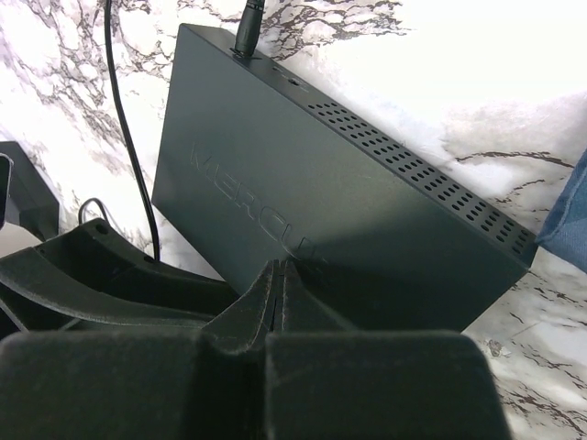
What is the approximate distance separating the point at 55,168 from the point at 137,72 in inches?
7.78

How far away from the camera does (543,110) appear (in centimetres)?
10.3

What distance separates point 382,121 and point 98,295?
140 mm

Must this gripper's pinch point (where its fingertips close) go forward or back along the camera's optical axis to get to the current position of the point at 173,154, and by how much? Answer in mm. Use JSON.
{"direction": "forward", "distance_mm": 30}

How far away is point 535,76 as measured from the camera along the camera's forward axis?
10.2 cm

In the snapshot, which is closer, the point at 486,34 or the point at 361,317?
the point at 486,34

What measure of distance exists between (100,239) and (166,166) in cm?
5.4

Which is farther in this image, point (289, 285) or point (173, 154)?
point (173, 154)

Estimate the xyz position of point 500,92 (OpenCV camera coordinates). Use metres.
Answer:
(0.062, -0.040, 0.108)

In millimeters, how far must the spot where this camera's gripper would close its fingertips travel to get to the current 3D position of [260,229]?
20

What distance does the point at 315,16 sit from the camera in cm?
13.8

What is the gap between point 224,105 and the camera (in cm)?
14.8

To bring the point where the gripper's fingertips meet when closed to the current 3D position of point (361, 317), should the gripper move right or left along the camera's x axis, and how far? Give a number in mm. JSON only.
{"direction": "right", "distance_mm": 30}

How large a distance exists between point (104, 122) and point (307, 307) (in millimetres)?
246

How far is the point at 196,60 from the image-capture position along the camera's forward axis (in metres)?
0.149

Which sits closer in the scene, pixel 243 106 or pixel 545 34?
pixel 545 34

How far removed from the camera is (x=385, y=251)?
120 mm

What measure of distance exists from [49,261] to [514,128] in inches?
7.80

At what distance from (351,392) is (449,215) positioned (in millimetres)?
84

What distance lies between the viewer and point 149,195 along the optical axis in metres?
0.255

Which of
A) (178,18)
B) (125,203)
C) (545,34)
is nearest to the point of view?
(545,34)

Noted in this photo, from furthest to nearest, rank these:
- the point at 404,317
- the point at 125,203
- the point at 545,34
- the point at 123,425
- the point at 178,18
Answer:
the point at 125,203 > the point at 178,18 > the point at 404,317 > the point at 545,34 > the point at 123,425

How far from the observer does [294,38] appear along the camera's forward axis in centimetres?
14.7

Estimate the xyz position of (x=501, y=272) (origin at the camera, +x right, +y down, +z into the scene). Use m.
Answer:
(0.057, 0.014, 0.099)

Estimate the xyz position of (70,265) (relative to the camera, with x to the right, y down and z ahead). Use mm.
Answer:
(-115, 22, 181)

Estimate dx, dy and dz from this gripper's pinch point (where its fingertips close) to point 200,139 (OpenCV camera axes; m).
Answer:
(-0.037, -0.057, 0.014)

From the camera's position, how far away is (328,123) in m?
0.122
